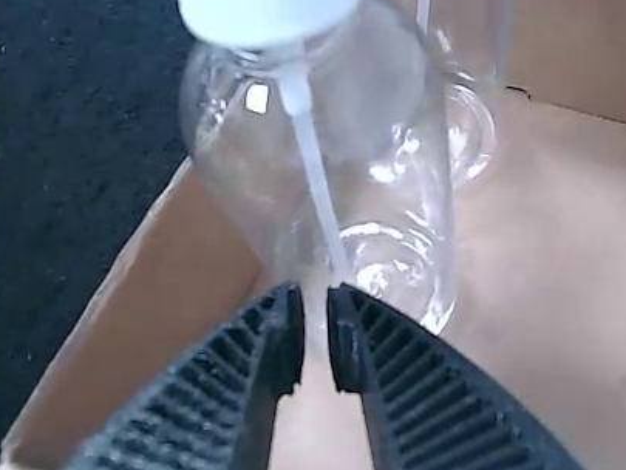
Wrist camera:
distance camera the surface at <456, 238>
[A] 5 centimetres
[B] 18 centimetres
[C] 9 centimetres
[B]
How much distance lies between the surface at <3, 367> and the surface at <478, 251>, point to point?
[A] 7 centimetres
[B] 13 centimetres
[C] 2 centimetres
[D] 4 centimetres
[B]
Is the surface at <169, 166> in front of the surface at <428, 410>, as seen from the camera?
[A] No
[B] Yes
[A]
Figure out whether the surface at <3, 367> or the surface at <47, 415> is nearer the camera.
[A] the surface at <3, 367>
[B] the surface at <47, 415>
[B]
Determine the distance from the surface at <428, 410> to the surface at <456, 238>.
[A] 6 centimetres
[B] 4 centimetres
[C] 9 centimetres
[C]
